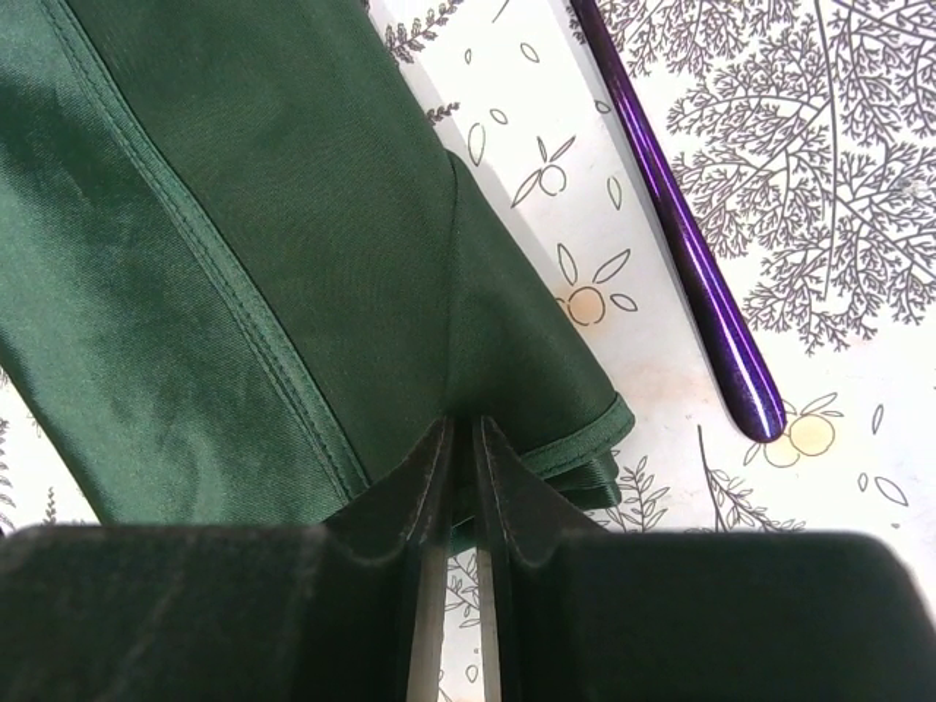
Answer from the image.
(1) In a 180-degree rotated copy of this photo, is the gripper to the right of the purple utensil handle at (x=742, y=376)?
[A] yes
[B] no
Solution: [A] yes
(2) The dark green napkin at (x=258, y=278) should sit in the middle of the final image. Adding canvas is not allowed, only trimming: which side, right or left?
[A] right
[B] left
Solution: [A] right
